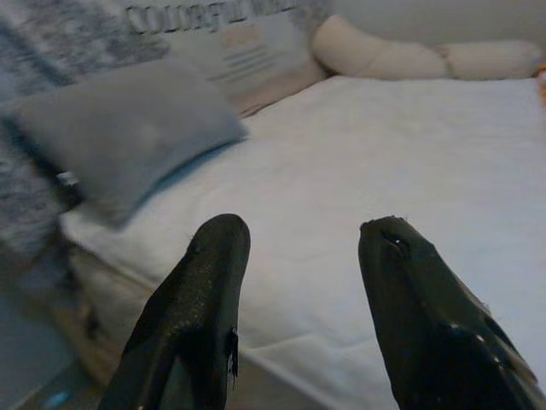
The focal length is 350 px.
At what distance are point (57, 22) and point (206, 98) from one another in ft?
0.97

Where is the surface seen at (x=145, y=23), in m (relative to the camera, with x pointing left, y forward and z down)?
(0.288, 0.768, -0.407)

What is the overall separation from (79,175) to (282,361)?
401mm

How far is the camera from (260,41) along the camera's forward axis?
105.4 centimetres

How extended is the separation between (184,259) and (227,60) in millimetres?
975

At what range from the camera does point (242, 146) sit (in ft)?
2.60

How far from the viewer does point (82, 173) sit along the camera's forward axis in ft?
1.74

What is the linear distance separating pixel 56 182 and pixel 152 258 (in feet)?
0.81

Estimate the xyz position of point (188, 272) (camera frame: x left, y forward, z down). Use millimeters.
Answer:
(18, 72, 14)

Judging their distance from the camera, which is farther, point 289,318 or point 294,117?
point 294,117

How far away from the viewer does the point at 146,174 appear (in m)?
0.59

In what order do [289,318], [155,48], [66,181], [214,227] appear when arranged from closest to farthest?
[214,227] → [289,318] → [66,181] → [155,48]

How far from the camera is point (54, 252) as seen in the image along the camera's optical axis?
624 millimetres

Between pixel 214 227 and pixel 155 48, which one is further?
pixel 155 48

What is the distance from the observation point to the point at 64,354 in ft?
2.84

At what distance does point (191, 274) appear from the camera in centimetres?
7.1

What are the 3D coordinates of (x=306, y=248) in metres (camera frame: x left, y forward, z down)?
(-0.043, 0.472, 0.057)

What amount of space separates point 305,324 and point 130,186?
1.188 feet

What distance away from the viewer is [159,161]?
0.61 meters

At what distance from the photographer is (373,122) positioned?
0.85m

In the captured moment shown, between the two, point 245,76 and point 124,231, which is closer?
point 124,231

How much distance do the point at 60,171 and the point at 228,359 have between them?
565 mm

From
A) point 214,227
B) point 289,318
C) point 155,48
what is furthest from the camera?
point 155,48
